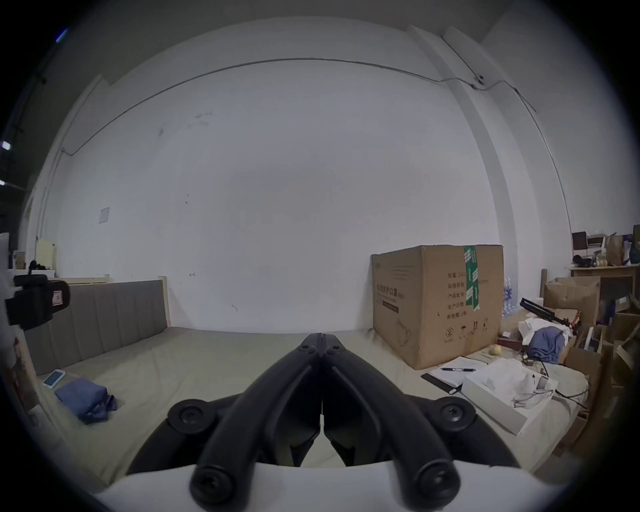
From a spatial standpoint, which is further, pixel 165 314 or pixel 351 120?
pixel 351 120

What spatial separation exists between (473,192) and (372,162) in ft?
3.38

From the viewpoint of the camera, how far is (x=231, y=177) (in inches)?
47.84

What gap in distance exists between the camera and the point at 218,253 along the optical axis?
1180 mm

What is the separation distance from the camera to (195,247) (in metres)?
1.17

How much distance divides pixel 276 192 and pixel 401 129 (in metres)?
1.20

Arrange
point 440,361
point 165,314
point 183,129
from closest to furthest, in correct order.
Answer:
point 440,361 → point 165,314 → point 183,129

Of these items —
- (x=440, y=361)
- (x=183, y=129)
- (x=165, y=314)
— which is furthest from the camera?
(x=183, y=129)

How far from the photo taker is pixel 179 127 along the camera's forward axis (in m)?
1.22

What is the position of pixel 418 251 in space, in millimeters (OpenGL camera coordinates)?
(369, 18, -644)

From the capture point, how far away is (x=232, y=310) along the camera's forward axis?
1.16 m

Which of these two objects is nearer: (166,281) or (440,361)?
(440,361)

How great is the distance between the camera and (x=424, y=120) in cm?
131.9

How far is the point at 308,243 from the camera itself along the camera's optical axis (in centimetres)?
121.4

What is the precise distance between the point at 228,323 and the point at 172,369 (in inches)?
24.39

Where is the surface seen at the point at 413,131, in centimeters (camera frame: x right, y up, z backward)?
(83.2, 110.3, -130.4)

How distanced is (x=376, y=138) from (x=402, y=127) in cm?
33.3

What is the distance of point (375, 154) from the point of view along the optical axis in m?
1.27

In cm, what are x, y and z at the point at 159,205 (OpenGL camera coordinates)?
(-134.0, 42.8, -117.3)

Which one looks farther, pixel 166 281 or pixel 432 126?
pixel 432 126

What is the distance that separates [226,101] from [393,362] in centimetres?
232.2

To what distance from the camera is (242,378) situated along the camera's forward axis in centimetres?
58.6

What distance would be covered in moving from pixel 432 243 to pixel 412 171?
0.58 meters
